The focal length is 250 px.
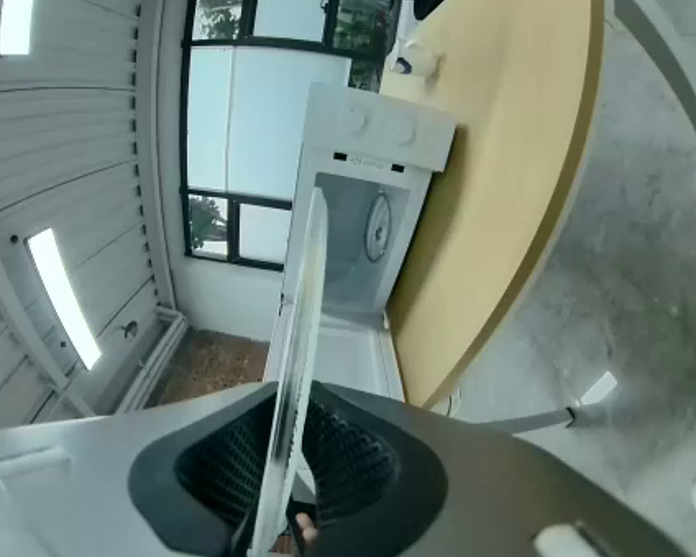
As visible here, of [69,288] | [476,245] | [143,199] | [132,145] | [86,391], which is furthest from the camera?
[143,199]

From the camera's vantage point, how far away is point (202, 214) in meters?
2.75

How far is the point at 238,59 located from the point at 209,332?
3866 mm

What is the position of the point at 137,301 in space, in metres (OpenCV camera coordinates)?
(-2.697, 0.333, 2.488)

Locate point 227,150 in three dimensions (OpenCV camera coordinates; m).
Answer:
(-1.334, -1.479, 2.396)

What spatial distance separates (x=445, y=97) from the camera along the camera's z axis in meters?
0.41

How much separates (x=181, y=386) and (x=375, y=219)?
3637mm

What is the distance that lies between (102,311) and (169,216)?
4.711 ft

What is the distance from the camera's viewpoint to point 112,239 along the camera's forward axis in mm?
1911

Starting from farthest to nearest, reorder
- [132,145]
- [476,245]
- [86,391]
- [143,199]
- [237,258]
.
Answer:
[237,258] > [143,199] > [132,145] > [86,391] > [476,245]

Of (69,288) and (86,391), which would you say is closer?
(69,288)

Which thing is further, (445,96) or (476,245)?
(445,96)

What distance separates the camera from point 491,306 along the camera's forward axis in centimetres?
29.7

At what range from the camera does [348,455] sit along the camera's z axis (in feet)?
0.26

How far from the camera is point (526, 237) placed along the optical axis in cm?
25.2

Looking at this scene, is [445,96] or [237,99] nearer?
[445,96]

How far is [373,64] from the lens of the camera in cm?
207.5

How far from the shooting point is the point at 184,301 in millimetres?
3329

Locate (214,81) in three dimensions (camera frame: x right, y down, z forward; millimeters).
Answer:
(-1358, -2160, 1972)

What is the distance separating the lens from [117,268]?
6.742 feet

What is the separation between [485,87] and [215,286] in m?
3.64

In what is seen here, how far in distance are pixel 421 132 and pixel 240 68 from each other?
280.6cm

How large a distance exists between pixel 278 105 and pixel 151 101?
1413 mm
